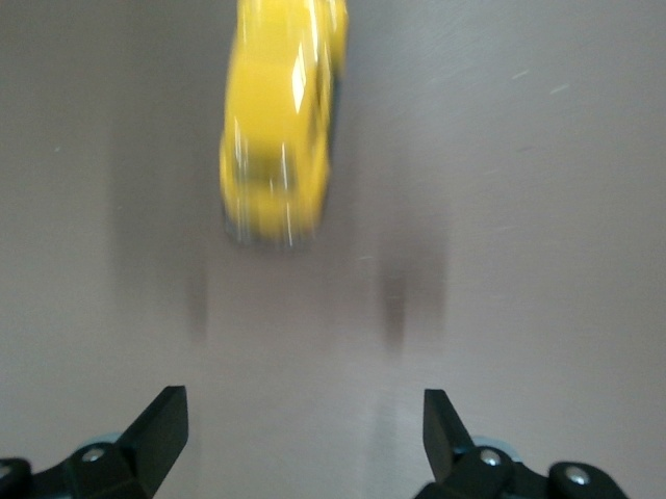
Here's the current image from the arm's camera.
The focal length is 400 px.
Which gripper-frame move puts the fingers right at the yellow beetle car (cm)? -> 0.5 left; 13.4 up; 0.8 back
